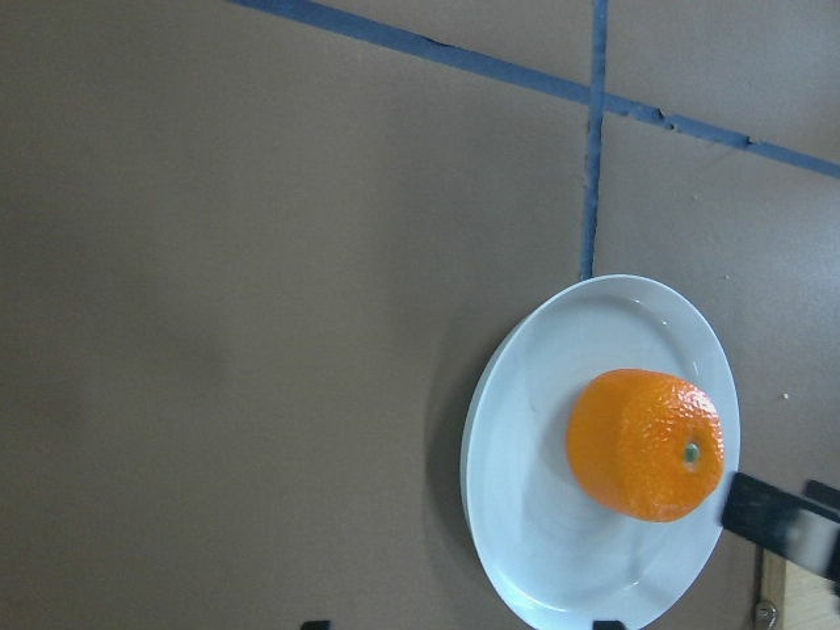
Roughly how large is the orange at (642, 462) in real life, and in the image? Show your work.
Physical size: about 7.0 cm
Endpoints: (632, 516), (660, 373)
Size in the image = sqrt((660 - 632)^2 + (516 - 373)^2) = 146 px
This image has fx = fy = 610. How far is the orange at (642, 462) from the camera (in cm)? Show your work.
Distance from the camera = focal length * physical size / size in the image = 610 * 7.0 / 146 = 29.2 cm
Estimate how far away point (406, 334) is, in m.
0.281
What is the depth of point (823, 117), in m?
0.425
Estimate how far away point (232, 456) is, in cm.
24.7
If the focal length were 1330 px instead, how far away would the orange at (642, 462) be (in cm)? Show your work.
Distance from the camera = focal length * physical size / size in the image = 1330 * 7.0 / 146 = 63.8 cm
